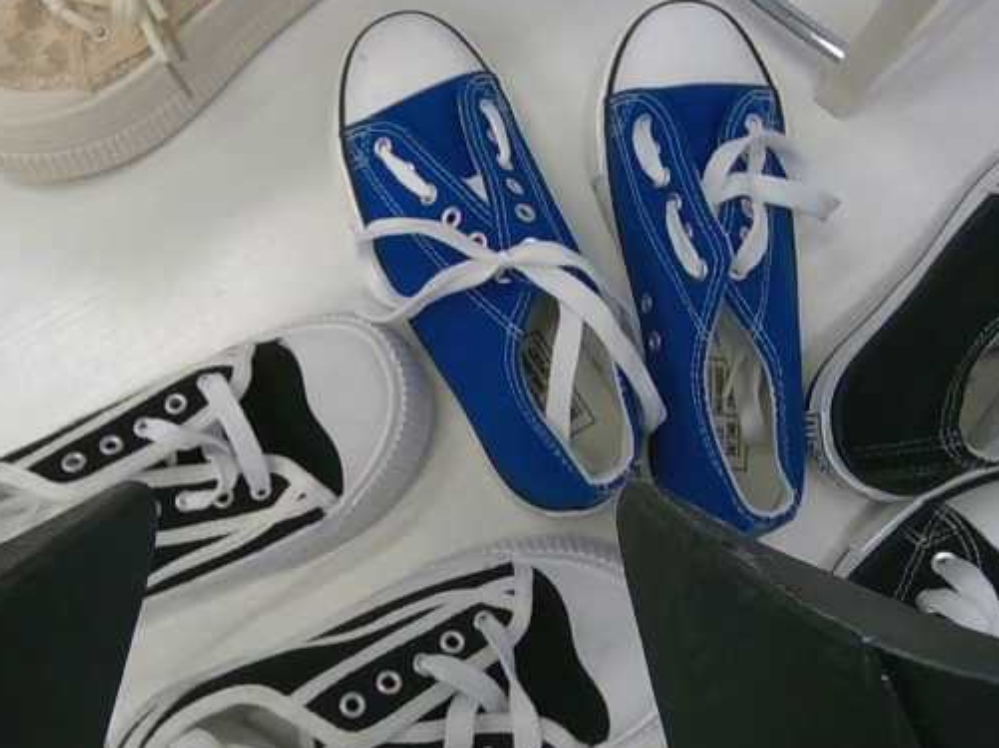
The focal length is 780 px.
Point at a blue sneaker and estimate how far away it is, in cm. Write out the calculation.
Pixel: (471, 258)
Opposite edges: (384, 320), (564, 221)
Size in the image = √((564 - 384)² + (320 - 221)²) = 205 px
Real size ≈ 8.5 cm
Distance from the camera = focal length × real size / size in the image = 780 × 8.5 / 205 = 32.3 cm
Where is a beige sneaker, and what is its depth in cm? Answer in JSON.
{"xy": [138, 12], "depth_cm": 34.2}
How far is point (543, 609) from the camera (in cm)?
30.5
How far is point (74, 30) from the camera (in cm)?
36.1
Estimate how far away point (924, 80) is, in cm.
38.3
